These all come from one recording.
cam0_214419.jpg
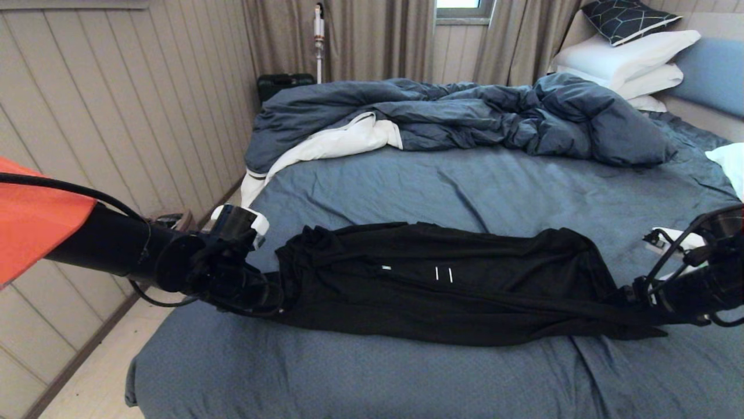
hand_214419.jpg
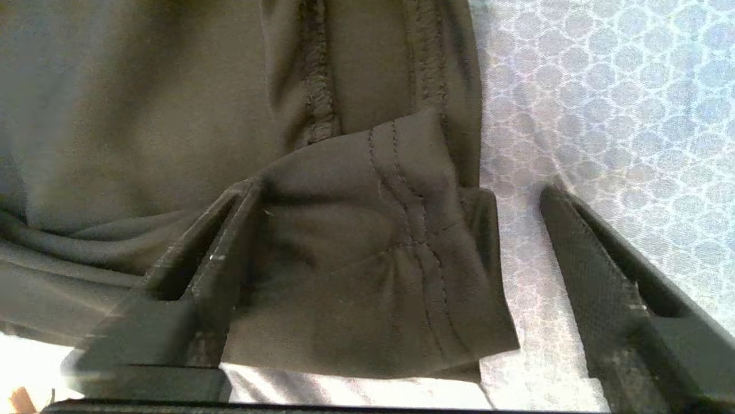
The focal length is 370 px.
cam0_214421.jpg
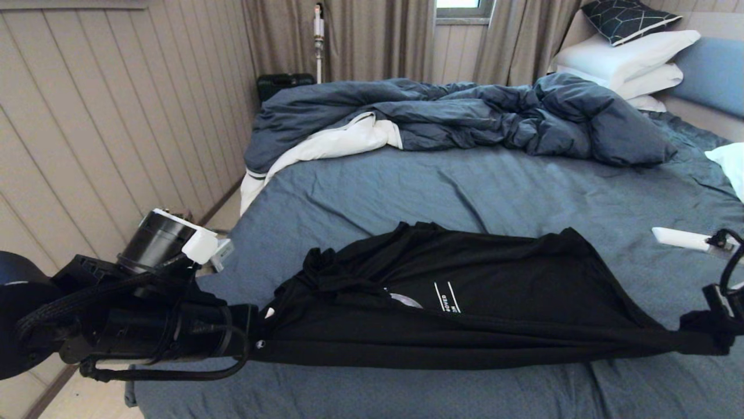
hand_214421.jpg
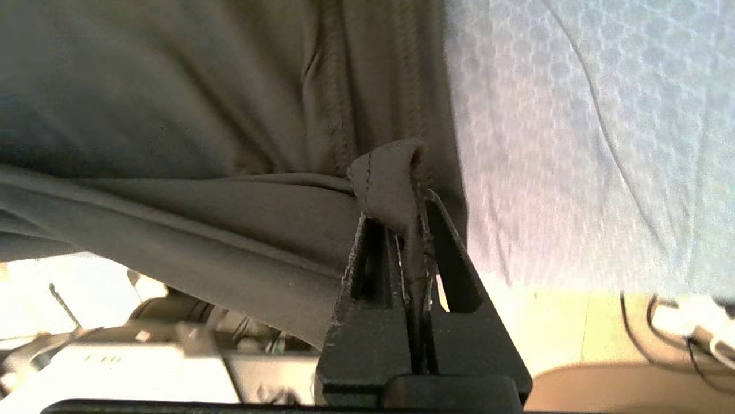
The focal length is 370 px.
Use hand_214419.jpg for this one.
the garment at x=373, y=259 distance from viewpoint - 11.1 cm
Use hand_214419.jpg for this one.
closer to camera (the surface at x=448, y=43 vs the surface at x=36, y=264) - the surface at x=448, y=43
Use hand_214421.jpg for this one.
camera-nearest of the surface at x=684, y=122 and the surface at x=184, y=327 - the surface at x=684, y=122
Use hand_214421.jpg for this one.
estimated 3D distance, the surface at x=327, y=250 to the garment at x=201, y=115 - 8.0 cm
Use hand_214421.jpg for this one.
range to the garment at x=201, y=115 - 16.0 cm
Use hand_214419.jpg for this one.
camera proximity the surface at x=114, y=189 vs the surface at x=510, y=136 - the surface at x=510, y=136
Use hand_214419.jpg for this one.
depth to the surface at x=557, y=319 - 11.7 cm
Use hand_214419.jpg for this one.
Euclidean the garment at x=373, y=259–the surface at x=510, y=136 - 5.2 cm
